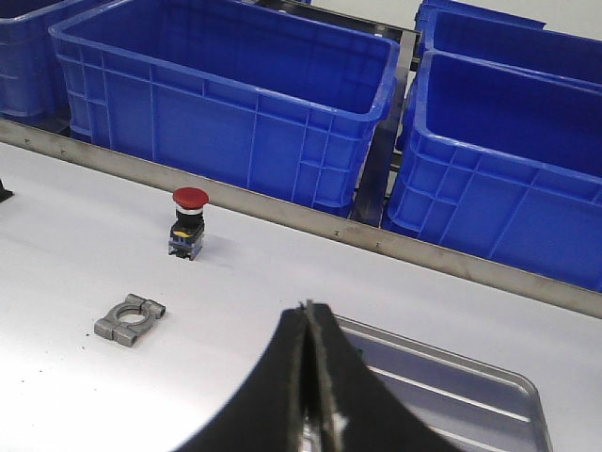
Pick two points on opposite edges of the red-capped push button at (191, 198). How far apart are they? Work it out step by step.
True size ≈ 3.8 cm
Edge pixels: (173, 198), (209, 198)
Size in pixels = 209 - 173 = 36 px
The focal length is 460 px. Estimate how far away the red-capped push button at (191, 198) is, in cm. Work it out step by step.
Depth = focal length × true size / size in pixels = 460 × 3.8 / 36 = 48.6 cm
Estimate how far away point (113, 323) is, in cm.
41.9
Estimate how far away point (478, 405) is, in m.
0.43
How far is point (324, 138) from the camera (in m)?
0.56
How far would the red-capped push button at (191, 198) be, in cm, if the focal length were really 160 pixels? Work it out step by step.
Depth = focal length × true size / size in pixels = 160 × 3.8 / 36 = 16.9 cm
